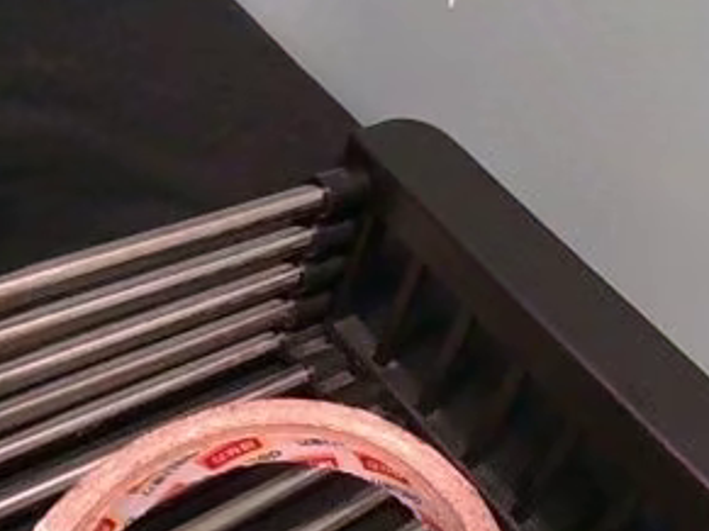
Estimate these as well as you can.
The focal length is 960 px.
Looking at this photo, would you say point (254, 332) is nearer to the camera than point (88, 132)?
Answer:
Yes.
